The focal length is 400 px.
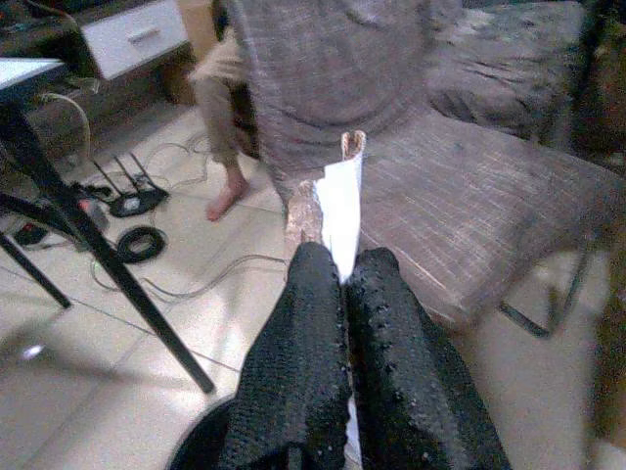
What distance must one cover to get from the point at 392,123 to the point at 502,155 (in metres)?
0.22

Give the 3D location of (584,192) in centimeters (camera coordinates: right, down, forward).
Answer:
(38.6, -5.5, 55.8)

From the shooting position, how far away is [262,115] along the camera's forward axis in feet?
2.21

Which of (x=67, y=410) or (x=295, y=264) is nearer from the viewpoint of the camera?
(x=295, y=264)

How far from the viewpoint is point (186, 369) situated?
0.79 m

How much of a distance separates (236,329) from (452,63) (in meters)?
0.85

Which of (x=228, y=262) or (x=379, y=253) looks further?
(x=228, y=262)

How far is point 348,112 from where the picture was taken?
74.4 centimetres

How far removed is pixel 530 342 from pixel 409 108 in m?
0.55

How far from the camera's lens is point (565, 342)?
81.9cm

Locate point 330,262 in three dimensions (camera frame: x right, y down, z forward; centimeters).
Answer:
(0.4, 0.7, 8.4)

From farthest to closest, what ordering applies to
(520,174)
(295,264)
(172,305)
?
(172,305) → (520,174) → (295,264)

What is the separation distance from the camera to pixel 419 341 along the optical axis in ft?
0.21

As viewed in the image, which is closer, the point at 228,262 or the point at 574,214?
the point at 574,214

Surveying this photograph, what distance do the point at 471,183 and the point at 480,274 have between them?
0.605ft

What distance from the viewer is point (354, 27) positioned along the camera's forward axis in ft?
2.32

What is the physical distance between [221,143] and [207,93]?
6.06 inches

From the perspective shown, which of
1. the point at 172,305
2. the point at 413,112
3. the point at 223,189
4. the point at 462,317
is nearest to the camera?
the point at 462,317

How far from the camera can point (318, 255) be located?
8.6 centimetres

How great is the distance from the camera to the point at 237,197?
136.2 cm

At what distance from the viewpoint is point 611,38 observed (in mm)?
1063

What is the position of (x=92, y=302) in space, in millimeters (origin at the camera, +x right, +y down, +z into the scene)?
(-635, 204, 1138)

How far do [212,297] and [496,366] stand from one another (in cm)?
70.1
